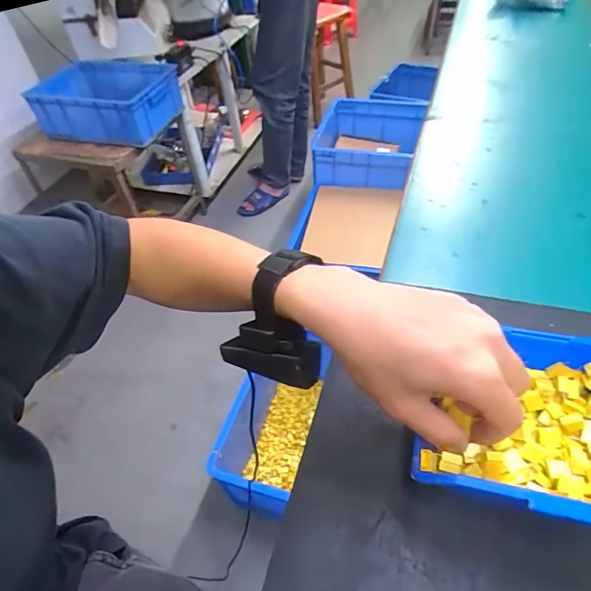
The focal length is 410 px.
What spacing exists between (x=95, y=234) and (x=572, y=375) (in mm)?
375

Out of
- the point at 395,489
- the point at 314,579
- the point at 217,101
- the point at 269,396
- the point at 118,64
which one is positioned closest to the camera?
the point at 314,579

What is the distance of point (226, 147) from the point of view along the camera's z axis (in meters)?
1.737

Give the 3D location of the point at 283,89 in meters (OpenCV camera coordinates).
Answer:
(-0.040, -0.665, 1.319)

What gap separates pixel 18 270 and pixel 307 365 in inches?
7.84

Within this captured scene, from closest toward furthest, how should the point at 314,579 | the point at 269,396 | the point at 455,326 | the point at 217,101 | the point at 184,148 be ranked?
1. the point at 455,326
2. the point at 314,579
3. the point at 269,396
4. the point at 184,148
5. the point at 217,101

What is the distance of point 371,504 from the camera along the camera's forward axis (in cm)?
28.2

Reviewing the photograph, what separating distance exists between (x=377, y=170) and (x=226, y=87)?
2.248 ft

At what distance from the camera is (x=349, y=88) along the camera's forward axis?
1.755m

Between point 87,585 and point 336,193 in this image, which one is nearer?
point 87,585

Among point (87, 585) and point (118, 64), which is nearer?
point (87, 585)

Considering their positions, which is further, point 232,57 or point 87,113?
point 232,57

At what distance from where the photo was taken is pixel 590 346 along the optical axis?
0.281 metres

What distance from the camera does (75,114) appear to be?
3.660ft

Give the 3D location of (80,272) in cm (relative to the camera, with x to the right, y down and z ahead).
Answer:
(-15.5, -1.7, 29.4)

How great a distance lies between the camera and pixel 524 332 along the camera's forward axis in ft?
0.971

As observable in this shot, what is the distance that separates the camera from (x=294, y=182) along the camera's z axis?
65.26 inches

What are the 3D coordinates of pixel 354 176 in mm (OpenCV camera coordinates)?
(184, -374, 1283)

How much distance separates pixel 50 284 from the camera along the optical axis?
0.918ft

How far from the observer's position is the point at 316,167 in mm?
1311

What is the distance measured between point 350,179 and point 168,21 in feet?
2.406

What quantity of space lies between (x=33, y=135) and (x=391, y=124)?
1172 mm

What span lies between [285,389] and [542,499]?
2.993 ft
